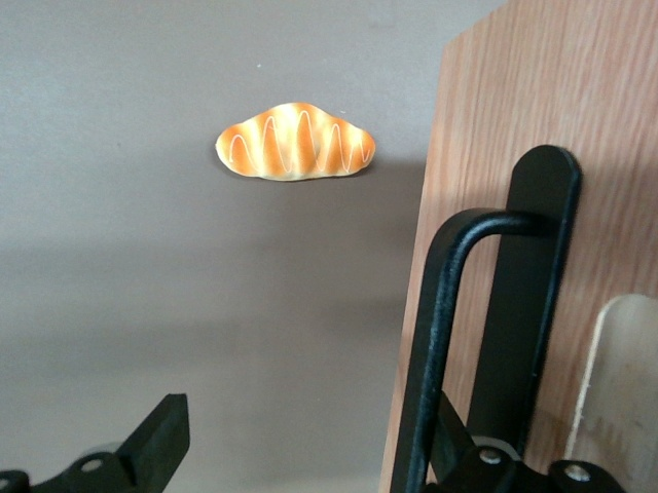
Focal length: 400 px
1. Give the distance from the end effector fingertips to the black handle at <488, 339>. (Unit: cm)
The black handle at <488, 339> is 7.5 centimeters away.
